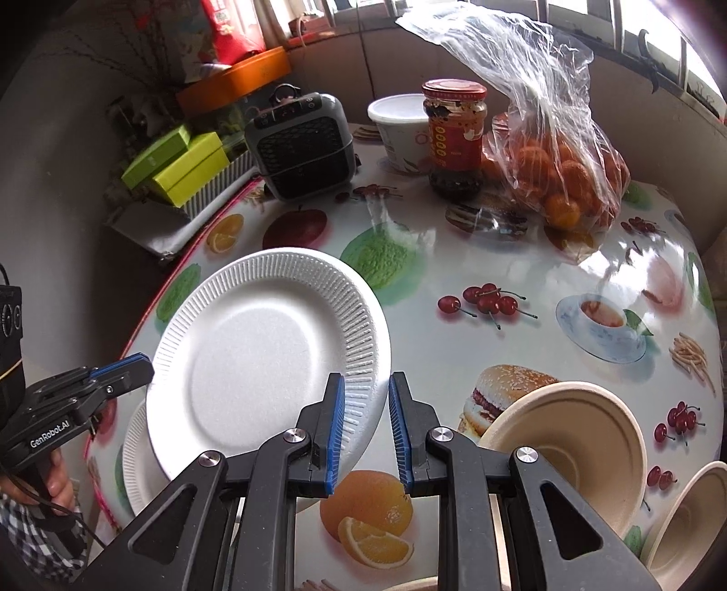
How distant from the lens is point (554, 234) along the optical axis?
0.245 m

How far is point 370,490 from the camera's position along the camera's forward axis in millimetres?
165

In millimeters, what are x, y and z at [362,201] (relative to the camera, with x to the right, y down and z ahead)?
(-1, -132, 325)

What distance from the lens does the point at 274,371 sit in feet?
0.486

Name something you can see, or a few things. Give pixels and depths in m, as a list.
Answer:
- small grey portable heater (302, 146): 0.274 m
- white tub (400, 127): 0.276 m
- round table (523, 255): 0.239 m

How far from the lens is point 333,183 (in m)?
0.332

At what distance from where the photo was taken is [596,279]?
0.678ft

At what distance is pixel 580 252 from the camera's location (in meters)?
0.226

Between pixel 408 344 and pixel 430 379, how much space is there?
0.111ft

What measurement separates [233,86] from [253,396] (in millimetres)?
584

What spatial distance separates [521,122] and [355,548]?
1.370ft

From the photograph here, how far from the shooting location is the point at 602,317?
18.7 centimetres

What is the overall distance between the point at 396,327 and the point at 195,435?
0.567 ft

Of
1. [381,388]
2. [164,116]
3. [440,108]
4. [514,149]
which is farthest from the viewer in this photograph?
[164,116]

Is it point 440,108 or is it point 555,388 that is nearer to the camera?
point 555,388

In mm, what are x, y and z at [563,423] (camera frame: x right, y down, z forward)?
(129, 73, 135)

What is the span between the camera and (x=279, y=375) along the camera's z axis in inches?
5.78

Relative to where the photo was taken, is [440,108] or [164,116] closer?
[440,108]
